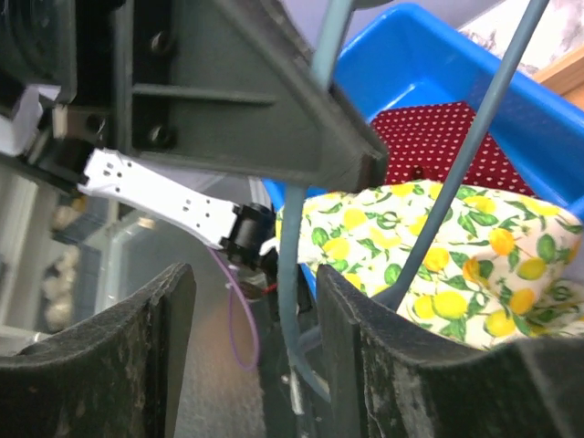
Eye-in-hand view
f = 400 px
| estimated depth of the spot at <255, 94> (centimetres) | 12.0 |
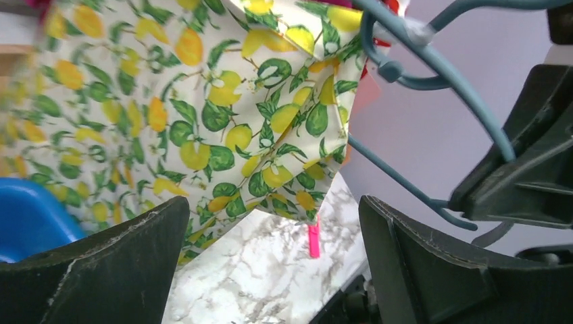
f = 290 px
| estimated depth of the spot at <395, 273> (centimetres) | 10.2 |
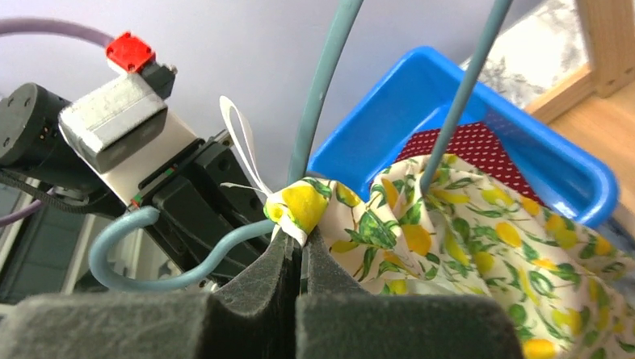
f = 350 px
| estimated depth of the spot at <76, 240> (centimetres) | 194.9 |
